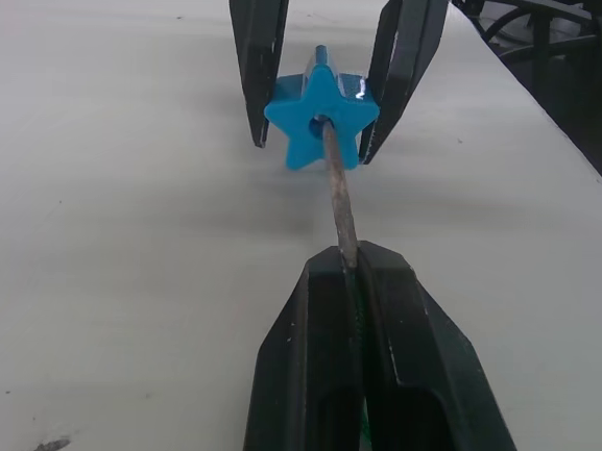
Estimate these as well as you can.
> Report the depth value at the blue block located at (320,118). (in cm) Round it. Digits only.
12
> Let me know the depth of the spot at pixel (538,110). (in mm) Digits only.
195
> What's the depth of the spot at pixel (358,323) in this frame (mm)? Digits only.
70
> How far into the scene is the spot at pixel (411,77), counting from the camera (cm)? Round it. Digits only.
12
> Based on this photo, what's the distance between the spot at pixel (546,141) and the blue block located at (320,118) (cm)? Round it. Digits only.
12
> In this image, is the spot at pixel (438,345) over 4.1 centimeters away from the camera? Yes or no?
yes
